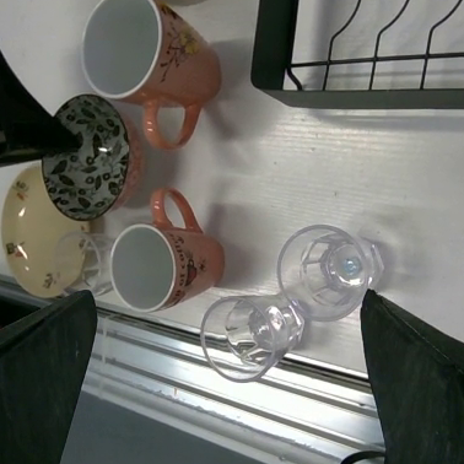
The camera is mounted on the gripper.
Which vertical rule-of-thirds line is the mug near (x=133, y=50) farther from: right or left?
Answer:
right
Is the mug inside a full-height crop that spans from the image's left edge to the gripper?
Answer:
yes
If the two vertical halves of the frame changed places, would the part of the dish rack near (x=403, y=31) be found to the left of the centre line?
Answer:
yes
